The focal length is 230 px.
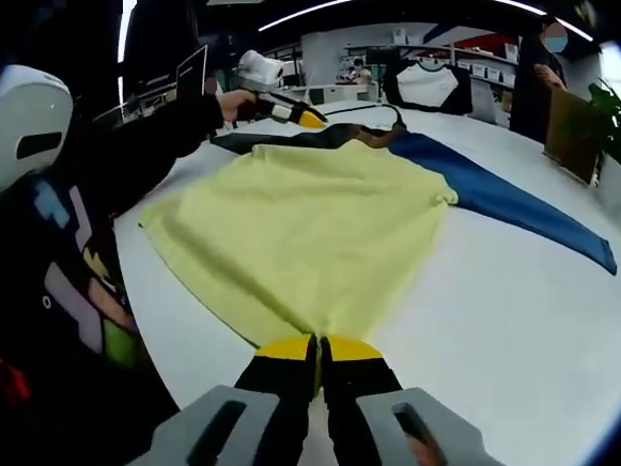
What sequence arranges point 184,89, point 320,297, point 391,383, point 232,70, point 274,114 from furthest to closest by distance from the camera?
point 232,70 > point 184,89 > point 274,114 > point 320,297 > point 391,383

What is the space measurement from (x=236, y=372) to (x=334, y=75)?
6560mm

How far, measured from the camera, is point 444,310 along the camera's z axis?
0.12m

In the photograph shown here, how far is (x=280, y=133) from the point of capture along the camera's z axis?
0.54 meters

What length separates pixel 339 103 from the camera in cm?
99.1

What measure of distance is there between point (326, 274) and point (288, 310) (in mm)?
40

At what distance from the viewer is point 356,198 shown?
23.3 centimetres

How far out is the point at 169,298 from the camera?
6.21 inches

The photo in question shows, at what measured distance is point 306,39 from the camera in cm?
471.1

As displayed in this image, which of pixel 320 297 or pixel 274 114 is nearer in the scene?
pixel 320 297

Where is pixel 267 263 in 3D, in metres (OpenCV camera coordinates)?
(-0.033, 0.023, 0.170)

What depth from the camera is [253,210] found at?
0.23m

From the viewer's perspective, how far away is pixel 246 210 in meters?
0.23

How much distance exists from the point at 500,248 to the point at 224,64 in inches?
85.43

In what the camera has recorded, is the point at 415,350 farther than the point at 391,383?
Yes

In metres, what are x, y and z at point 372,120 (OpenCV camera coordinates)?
(0.180, -0.333, 0.588)

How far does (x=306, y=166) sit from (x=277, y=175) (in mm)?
43
